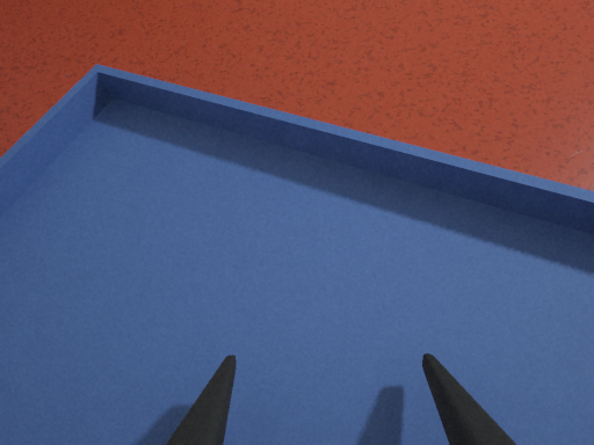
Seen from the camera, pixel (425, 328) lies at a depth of 0.156 m.
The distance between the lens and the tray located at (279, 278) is 0.173 m.
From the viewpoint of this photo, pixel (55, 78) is 0.265 m away.
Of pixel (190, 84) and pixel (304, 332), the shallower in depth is pixel (304, 332).
